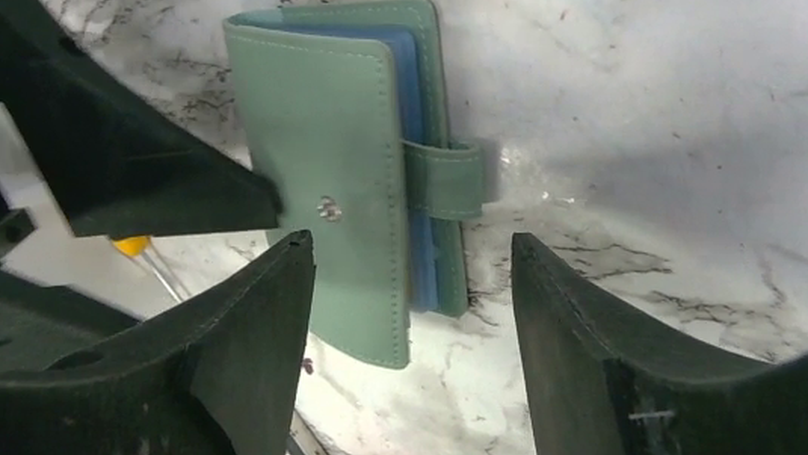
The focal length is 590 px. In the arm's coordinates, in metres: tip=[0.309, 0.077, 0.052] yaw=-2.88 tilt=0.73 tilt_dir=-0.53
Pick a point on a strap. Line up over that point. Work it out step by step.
Strap: pixel (444, 179)
Spot straight below the gripper: (460, 210)
Offset right in the picture ≈ -0.004 m
Offset up in the picture ≈ 0.009 m
Picture right, in the arm's axes = (cos(yaw), sin(yaw)) = (cos(-2.88), sin(-2.88)) = (-0.966, -0.259)
Picture up, in the arm's axes = (-sin(yaw), cos(yaw)) = (0.259, -0.966)
Move = offset right × picture right + offset up × picture up = -0.004 × (-0.966, -0.259) + 0.009 × (0.259, -0.966) = (0.006, -0.008) m
New position = tip + move = (0.309, 0.077) + (0.006, -0.008) = (0.315, 0.069) m
Distance to move = √(0.006² + (-0.008)²) = 0.010 m
Lined up before the move (within 0.02 m)? 0.010 < 0.02, so yes
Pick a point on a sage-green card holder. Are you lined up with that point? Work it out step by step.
Sage-green card holder: pixel (316, 92)
Spot straight below the gripper: (460, 210)
Offset right in the picture ≈ -0.037 m
Offset up in the picture ≈ 0.033 m
Picture right, in the arm's axes = (cos(yaw), sin(yaw)) = (cos(-2.88), sin(-2.88)) = (-0.966, -0.259)
Picture up, in the arm's axes = (-sin(yaw), cos(yaw)) = (0.259, -0.966)
Move = offset right × picture right + offset up × picture up = -0.037 × (-0.966, -0.259) + 0.033 × (0.259, -0.966) = (0.044, -0.022) m
New position = tip + move = (0.309, 0.077) + (0.044, -0.022) = (0.353, 0.055) m
Distance to move = √(0.044² + (-0.022)²) = 0.049 m
Lined up (within 0.02 m)? 0.049 ≥ 0.02, so no
